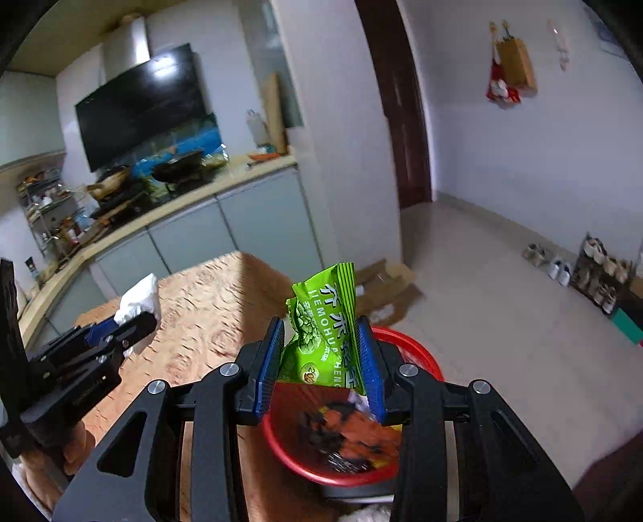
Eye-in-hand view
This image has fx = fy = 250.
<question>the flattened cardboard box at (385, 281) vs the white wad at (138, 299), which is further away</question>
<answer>the flattened cardboard box</answer>
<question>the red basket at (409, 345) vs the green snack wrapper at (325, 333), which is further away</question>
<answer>the red basket</answer>
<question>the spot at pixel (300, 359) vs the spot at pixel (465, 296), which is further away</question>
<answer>the spot at pixel (465, 296)</answer>
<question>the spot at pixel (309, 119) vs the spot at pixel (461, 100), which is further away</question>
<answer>the spot at pixel (461, 100)</answer>
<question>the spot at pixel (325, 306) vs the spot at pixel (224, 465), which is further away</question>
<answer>the spot at pixel (325, 306)</answer>
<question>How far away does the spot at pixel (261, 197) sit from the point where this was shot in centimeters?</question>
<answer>105.2 centimetres</answer>
